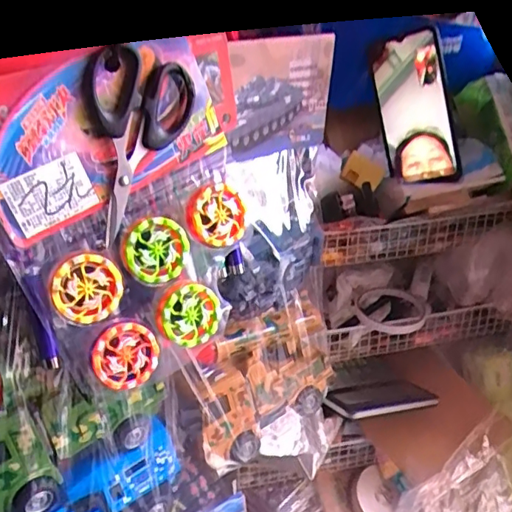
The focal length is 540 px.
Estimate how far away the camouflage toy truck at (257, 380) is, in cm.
50.0
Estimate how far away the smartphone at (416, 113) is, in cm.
59.3
